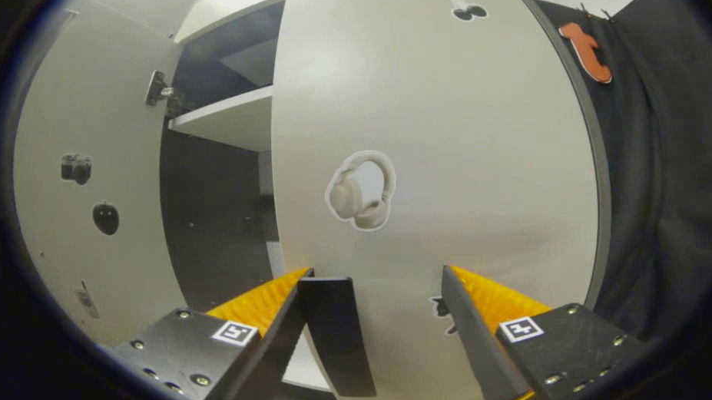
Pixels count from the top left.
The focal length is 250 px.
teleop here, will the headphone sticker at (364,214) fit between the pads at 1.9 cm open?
Nope

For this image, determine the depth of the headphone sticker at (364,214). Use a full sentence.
The range from the camera to the headphone sticker at (364,214) is 15.1 cm.

